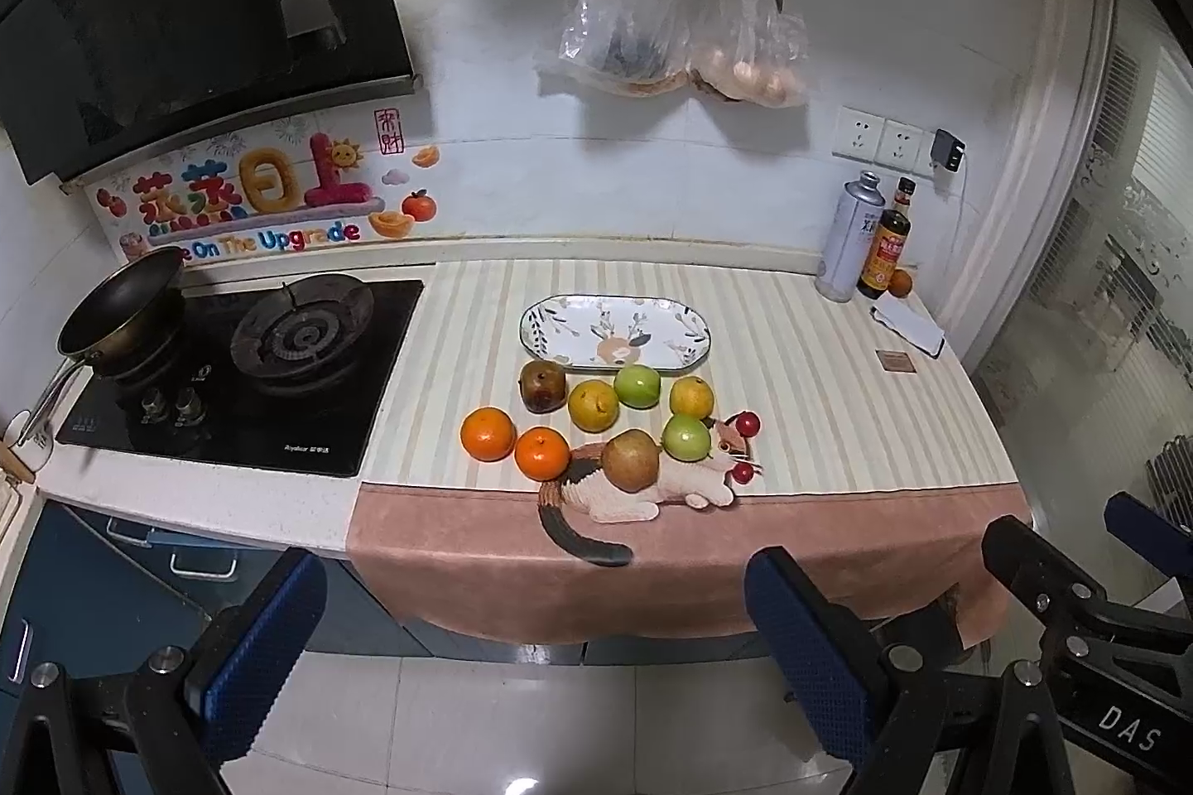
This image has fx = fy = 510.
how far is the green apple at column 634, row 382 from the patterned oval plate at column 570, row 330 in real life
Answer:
16.8 centimeters
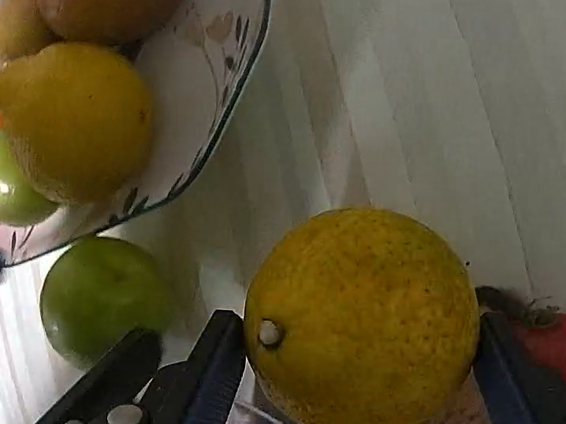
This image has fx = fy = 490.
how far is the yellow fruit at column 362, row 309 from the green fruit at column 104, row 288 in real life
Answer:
11.2 centimeters
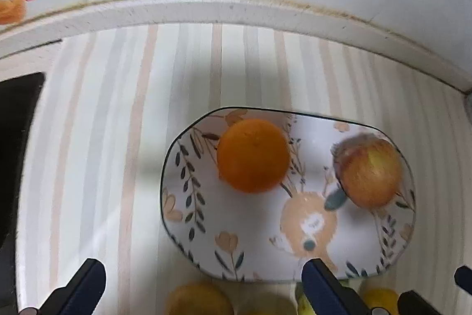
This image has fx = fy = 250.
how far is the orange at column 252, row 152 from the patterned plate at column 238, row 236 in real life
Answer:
8.2 centimeters
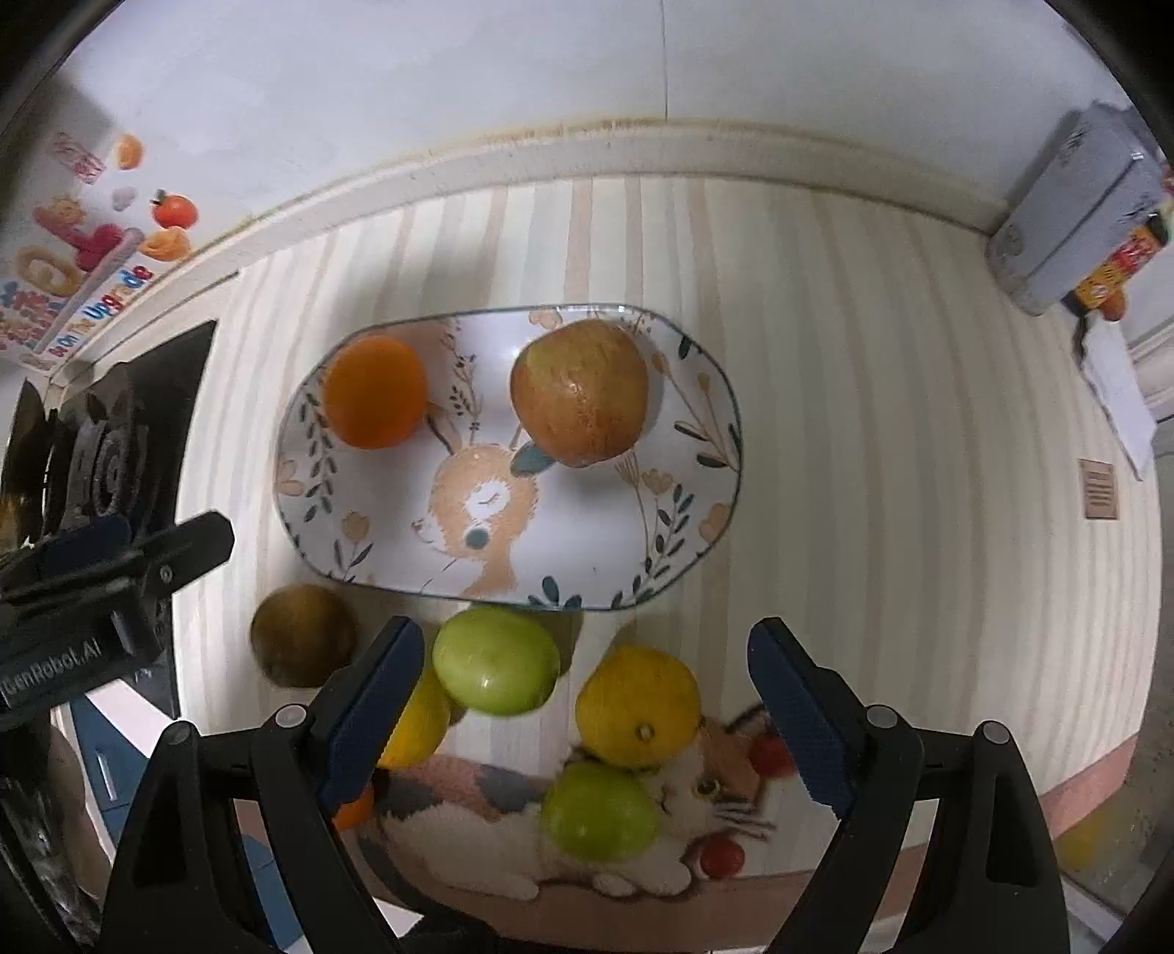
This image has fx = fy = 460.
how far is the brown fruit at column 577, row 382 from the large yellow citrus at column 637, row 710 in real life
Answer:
13.8 centimeters
